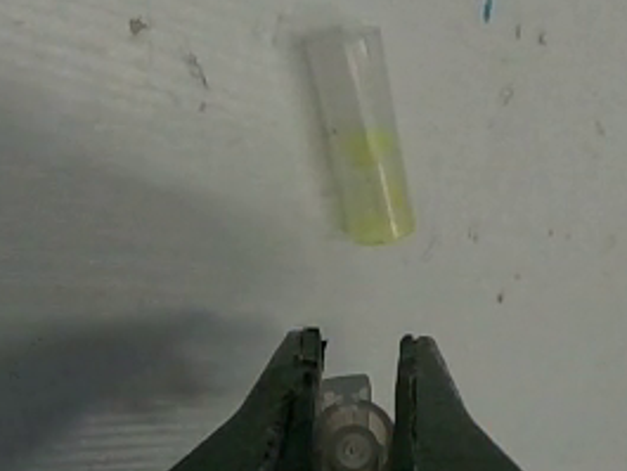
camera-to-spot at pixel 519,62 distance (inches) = 7.7
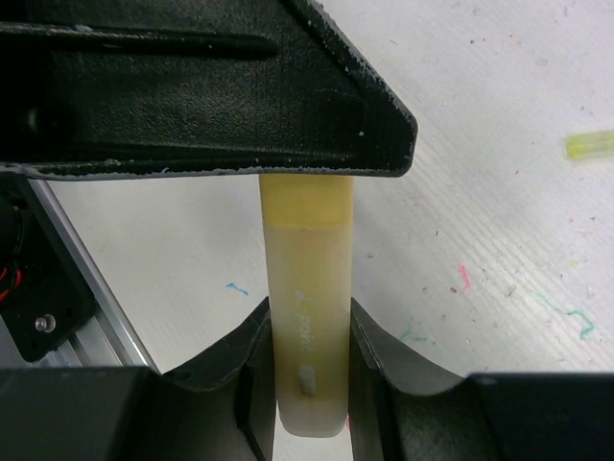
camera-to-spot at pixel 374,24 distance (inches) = 9.3
